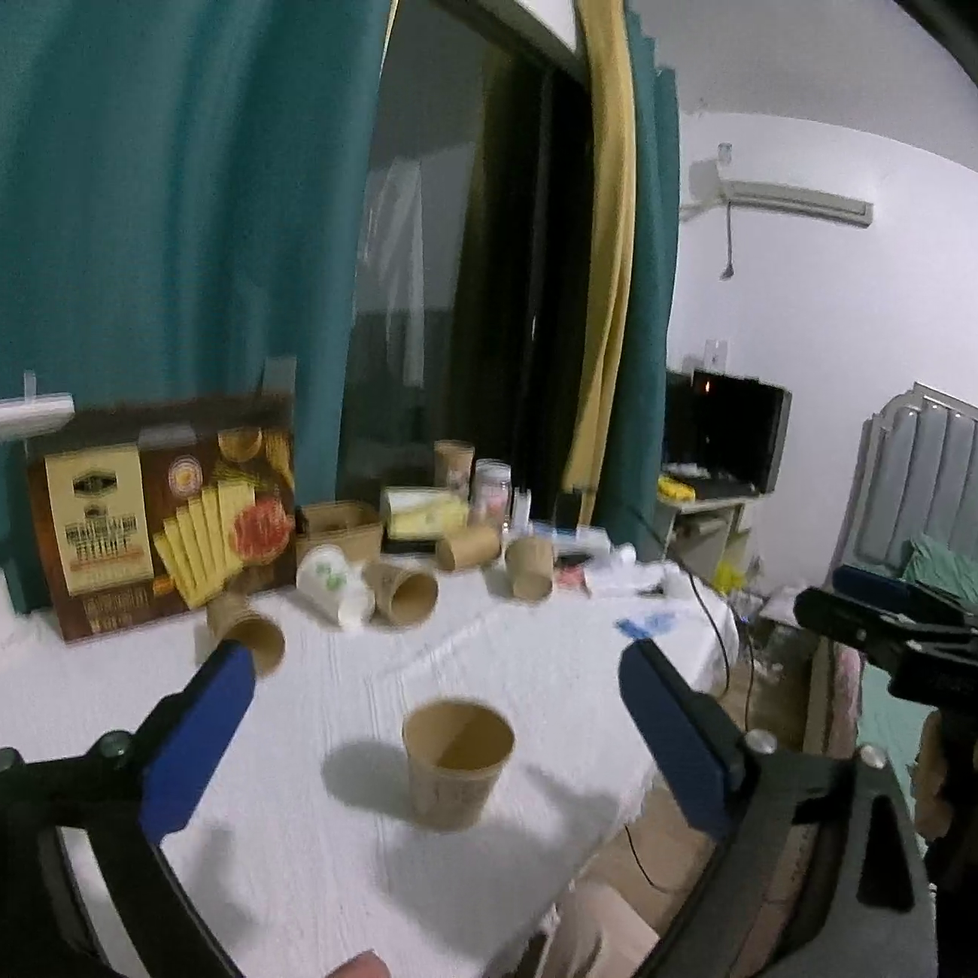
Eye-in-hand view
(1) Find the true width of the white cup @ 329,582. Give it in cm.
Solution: 6.3 cm
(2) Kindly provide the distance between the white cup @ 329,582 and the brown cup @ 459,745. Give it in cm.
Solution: 26.8 cm
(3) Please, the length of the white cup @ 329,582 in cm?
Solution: 10.8 cm
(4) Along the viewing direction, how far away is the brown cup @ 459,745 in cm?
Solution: 30.7 cm
